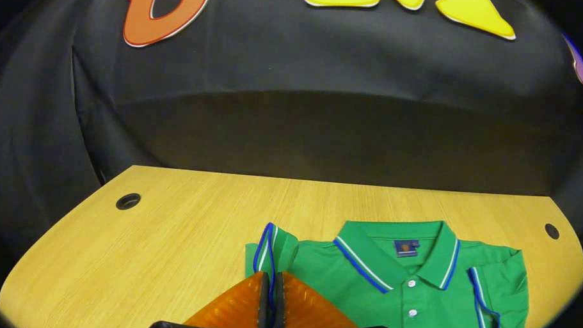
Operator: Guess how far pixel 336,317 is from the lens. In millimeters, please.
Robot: 63mm
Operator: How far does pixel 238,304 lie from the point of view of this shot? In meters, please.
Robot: 0.075m
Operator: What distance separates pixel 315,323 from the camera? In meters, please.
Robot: 0.058m
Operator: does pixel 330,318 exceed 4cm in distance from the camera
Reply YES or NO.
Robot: YES
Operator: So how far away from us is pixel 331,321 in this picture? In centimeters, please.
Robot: 5.9cm
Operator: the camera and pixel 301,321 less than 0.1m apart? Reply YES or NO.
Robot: YES
